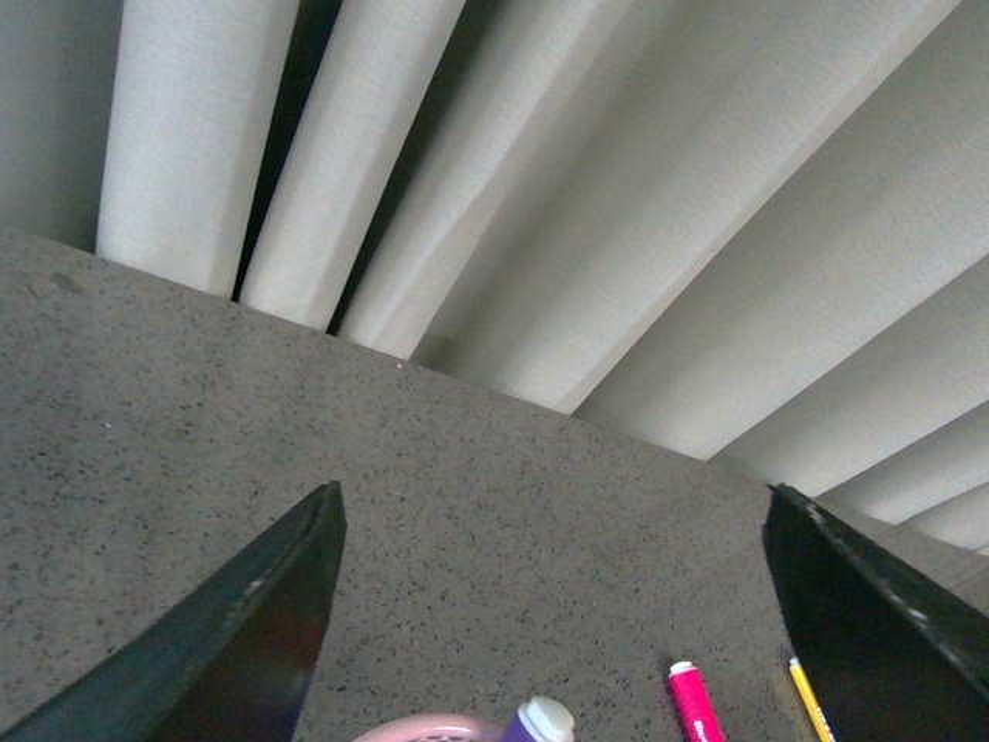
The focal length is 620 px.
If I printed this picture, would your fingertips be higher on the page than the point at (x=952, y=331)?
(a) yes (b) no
b
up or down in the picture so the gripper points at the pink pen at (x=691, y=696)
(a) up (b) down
b
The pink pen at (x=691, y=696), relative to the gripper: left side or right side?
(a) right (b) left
a
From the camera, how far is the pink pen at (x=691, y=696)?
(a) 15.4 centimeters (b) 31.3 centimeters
b
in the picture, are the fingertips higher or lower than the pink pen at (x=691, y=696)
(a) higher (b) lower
a
